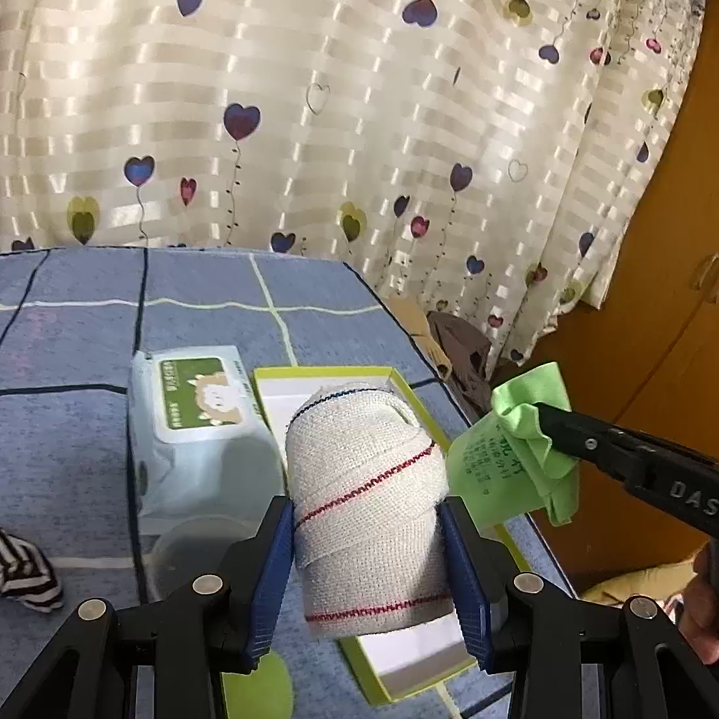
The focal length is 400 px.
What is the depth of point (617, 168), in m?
0.657
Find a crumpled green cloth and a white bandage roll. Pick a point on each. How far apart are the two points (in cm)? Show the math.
Crumpled green cloth: at (522, 464), depth ~ 19.4 cm
White bandage roll: at (366, 451), depth ~ 10.8 cm
Gap across the image ~ 8.4 cm
Depth gap = 19.4 - 10.8 = 8.6 cm
Distance = sqrt(gap across the image**2 + depth gap**2) = sqrt(8.4**2 + 8.6**2) = 12.0 cm
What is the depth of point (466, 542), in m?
0.093
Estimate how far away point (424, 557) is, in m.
0.099
